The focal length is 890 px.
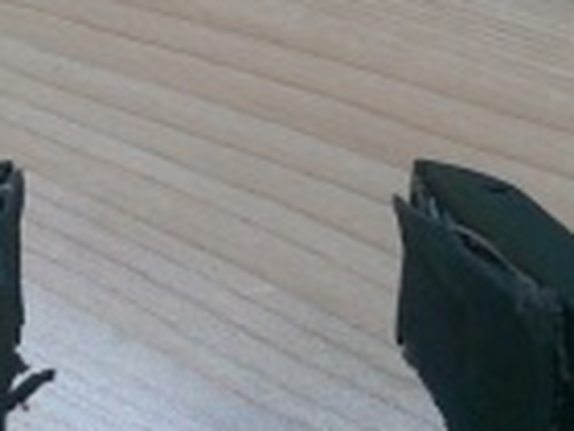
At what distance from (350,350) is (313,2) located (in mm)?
89

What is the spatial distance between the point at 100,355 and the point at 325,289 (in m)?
0.040

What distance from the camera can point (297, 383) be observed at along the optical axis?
146mm

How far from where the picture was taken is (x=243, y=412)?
14.4 centimetres

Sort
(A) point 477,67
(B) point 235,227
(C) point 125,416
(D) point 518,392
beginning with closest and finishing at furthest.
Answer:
(D) point 518,392 < (C) point 125,416 < (B) point 235,227 < (A) point 477,67

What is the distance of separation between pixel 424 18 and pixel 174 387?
3.93 inches

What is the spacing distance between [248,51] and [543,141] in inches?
2.49

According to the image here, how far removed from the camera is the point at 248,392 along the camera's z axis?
14.6 centimetres

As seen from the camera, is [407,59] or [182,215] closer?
[182,215]

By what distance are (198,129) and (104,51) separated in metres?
0.035

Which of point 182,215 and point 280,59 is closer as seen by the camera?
point 182,215

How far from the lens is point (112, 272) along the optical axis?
0.161 metres

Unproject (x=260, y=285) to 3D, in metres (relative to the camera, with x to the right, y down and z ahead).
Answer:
(-0.005, 0.012, 0.158)

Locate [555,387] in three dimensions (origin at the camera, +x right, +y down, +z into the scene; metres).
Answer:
(0.021, 0.014, 0.077)

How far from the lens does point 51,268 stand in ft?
0.533

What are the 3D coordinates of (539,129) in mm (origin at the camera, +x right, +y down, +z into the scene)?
(46, -16, 177)

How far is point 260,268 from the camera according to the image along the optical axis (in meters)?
0.160

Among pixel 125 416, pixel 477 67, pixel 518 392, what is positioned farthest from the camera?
pixel 477 67

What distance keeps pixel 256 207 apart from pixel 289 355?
32mm

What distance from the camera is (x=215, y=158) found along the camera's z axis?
0.177m

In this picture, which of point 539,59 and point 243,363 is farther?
point 539,59

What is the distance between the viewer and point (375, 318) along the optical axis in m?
0.153

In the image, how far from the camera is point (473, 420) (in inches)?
3.58
